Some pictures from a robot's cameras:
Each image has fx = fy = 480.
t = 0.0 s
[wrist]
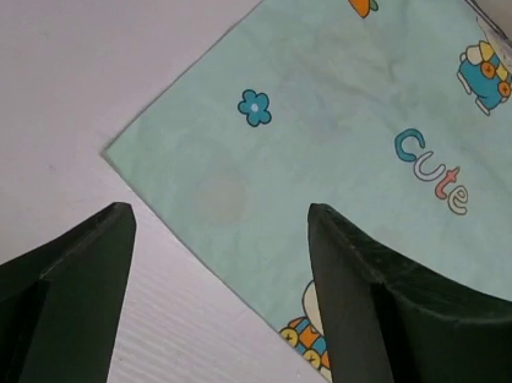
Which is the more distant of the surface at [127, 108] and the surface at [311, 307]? The surface at [311, 307]
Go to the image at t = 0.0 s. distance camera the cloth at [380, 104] 37.0 centimeters
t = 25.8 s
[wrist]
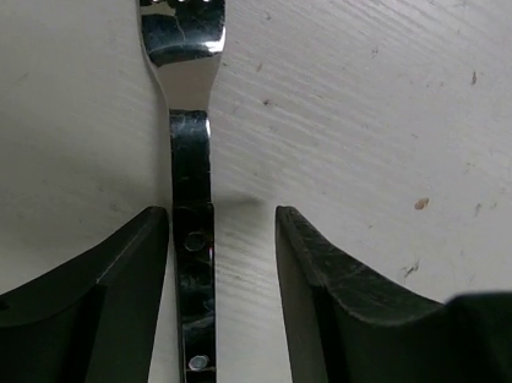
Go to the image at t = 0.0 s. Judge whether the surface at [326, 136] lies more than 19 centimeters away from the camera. Yes
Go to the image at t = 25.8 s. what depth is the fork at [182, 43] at 13.0 centimeters
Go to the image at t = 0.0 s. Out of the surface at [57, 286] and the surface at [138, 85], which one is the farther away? The surface at [138, 85]
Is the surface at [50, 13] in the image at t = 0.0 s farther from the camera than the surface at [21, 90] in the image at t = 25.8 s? Yes
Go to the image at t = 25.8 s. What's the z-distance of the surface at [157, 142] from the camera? 14.1 centimeters
